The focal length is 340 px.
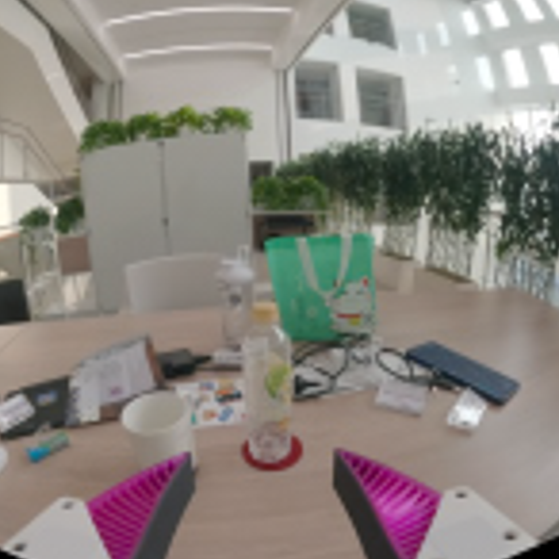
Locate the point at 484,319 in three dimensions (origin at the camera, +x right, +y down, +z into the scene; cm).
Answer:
(66.1, 10.5, 92.8)

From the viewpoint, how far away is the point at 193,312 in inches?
41.54

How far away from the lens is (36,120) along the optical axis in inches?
171.58

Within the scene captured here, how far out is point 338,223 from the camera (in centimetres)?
501.4

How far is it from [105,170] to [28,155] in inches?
142.54

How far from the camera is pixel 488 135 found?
7.778ft

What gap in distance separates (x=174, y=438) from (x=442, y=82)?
706.7 centimetres

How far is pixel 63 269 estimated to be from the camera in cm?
286.7

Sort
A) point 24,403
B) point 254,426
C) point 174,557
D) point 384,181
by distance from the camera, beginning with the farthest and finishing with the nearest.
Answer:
point 384,181 → point 24,403 → point 254,426 → point 174,557

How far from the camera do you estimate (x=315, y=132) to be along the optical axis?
685.4 cm

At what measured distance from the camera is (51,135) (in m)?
4.97

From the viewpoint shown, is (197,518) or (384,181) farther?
(384,181)

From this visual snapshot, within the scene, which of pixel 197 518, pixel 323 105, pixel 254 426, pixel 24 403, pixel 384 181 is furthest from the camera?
pixel 323 105

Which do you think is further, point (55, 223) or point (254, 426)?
point (55, 223)

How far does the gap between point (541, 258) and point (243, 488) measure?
272.6cm

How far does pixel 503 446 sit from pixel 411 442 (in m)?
0.17

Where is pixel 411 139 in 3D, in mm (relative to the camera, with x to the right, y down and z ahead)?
(1469, -1606, 3312)

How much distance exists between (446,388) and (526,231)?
7.877 ft

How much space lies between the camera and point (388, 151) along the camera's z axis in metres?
3.79

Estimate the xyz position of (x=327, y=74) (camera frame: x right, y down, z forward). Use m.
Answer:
(1.134, -4.791, 6.613)

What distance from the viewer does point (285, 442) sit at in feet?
1.38

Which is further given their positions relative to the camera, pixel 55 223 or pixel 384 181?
pixel 384 181

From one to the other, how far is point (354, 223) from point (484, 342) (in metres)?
4.16
